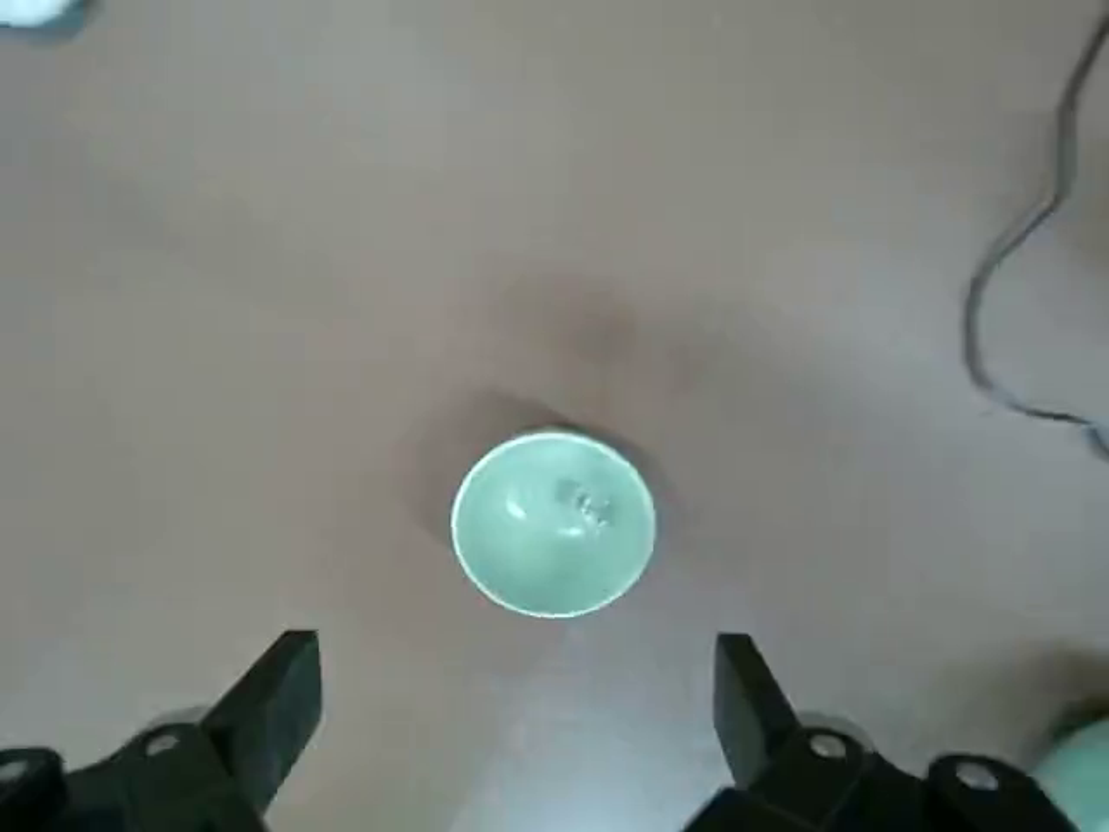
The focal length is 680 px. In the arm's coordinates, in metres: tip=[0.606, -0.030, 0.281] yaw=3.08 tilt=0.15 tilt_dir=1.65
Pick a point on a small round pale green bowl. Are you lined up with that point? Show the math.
Small round pale green bowl: pixel (555, 524)
Going straight down, the gripper lands at: (542, 382)
Offset right in the image ≈ 0.008 m
Offset up in the image ≈ -0.093 m
Image right, in the arm's axes = (cos(yaw), sin(yaw)) = (cos(3.08), sin(3.08)) = (-0.998, 0.062)
Image up, in the arm's axes = (-sin(yaw), cos(yaw)) = (-0.062, -0.998)
Move = offset right × image right + offset up × image up = 0.008 × (-0.998, 0.062) + (-0.093) × (-0.062, -0.998) = (-0.002, 0.093) m
Target = tip + move = (0.606, -0.030) + (-0.002, 0.093) = (0.604, 0.063) m
Distance to move = √((-0.002)² + 0.093²) = 0.093 m
Lined up (within 0.02 m)? 0.093 ≥ 0.02, so no
